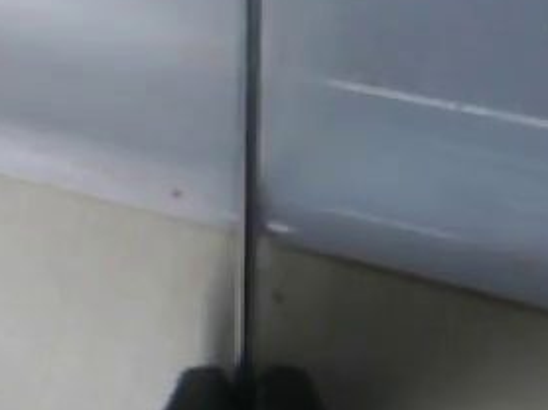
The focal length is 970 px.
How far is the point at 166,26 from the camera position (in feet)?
0.367

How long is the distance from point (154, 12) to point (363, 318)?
0.141 feet

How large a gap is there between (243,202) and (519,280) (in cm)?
3.2

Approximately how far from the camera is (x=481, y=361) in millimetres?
111

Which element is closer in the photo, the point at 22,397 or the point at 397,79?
the point at 397,79

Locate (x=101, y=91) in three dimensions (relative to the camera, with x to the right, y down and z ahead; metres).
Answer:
(-0.021, -0.014, 0.115)

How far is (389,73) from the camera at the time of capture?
0.349ft

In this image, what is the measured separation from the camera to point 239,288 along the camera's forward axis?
0.116 meters

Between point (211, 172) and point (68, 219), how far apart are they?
2.2cm

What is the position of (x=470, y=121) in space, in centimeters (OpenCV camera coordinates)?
(2.1, -0.9, 10.5)

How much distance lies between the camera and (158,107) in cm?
11.3

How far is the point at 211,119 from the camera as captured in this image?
0.368ft

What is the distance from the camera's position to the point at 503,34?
103 mm

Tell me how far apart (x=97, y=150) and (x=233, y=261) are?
21mm

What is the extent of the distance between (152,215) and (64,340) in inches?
0.84

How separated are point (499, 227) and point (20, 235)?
0.198 feet

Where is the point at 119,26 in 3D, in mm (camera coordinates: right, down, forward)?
(-18, -21, 113)

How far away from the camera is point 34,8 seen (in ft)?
0.380

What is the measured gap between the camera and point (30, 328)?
12.7cm
